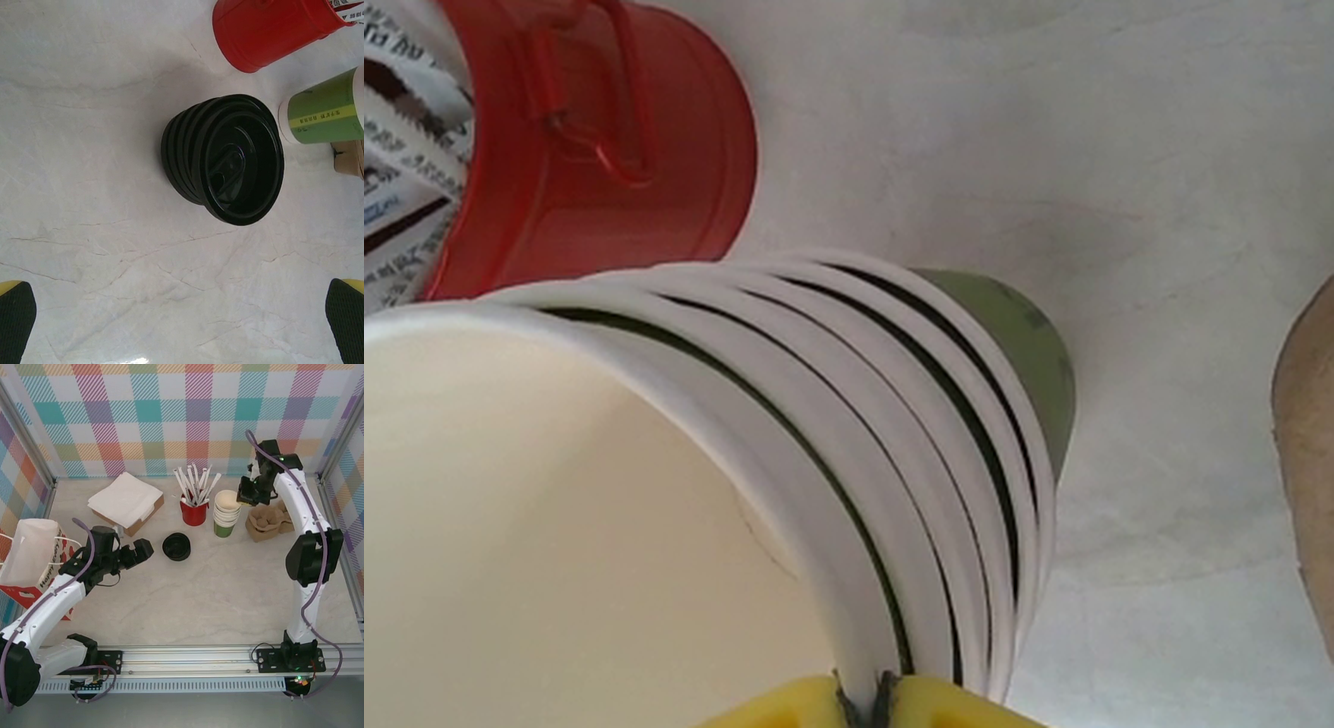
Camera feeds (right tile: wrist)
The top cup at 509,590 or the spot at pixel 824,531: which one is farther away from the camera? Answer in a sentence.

The more distant is the top cup at 509,590.

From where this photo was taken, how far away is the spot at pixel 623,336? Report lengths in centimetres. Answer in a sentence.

The camera is 9.4cm from the spot at pixel 623,336.

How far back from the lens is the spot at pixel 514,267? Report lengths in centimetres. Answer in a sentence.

The camera is 20.9cm from the spot at pixel 514,267.

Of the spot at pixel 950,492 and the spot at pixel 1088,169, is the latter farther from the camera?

yes

